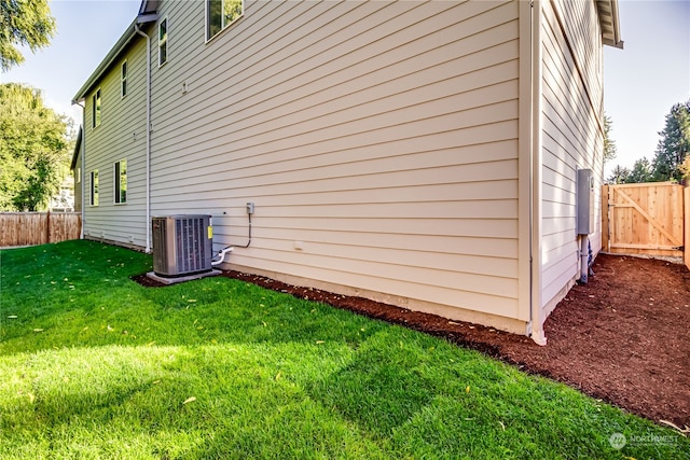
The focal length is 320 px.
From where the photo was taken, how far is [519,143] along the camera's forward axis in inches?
99.6

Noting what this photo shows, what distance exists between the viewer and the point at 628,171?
30844 mm

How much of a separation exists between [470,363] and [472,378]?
19 centimetres

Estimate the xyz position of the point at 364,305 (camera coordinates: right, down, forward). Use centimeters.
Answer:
(21, 81, 347)

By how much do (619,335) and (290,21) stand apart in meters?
5.13

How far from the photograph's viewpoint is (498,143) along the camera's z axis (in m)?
2.65

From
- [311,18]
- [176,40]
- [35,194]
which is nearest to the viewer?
[311,18]

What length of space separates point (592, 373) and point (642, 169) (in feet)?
117

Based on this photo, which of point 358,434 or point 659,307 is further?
point 659,307

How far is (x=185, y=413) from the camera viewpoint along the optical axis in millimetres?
1758

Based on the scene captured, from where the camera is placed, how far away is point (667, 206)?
22.4 feet

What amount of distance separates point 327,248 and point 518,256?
2.16 m

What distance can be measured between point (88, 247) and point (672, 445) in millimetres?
12302

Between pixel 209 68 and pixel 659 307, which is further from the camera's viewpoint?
pixel 209 68

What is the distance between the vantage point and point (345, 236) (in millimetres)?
3812

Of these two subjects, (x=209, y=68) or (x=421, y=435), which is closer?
(x=421, y=435)

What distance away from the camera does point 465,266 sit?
2.85 meters

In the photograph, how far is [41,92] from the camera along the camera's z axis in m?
17.0

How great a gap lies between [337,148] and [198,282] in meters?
2.85

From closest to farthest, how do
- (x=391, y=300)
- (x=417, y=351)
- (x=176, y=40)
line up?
(x=417, y=351) → (x=391, y=300) → (x=176, y=40)

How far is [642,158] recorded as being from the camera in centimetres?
2847

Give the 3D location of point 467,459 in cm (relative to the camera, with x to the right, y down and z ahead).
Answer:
(53, 100, 141)

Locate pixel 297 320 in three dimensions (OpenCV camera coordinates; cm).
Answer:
(-46, 87, 312)
